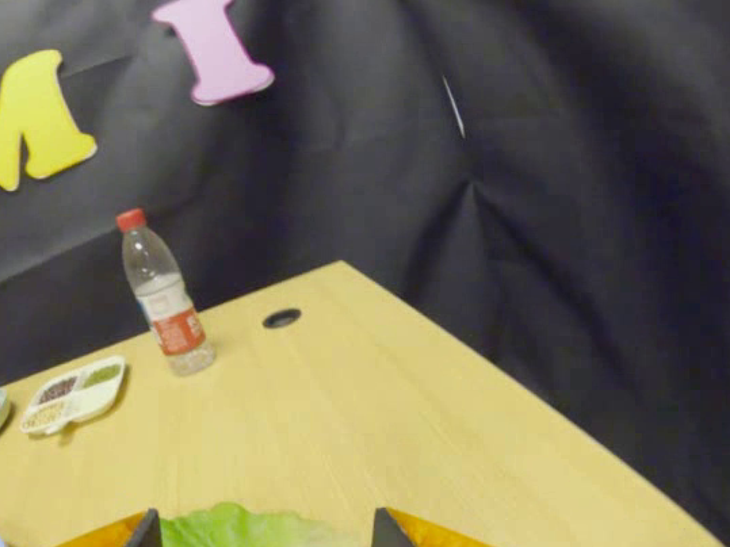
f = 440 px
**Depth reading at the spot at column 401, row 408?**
~329 millimetres.

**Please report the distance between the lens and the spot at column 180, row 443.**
~341 millimetres.

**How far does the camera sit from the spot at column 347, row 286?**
~609 millimetres.

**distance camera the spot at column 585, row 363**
~811 millimetres.

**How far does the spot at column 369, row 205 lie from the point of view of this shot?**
~938 millimetres.

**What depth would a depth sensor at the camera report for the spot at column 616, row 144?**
~577 millimetres.

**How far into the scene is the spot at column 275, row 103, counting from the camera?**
~823 millimetres.

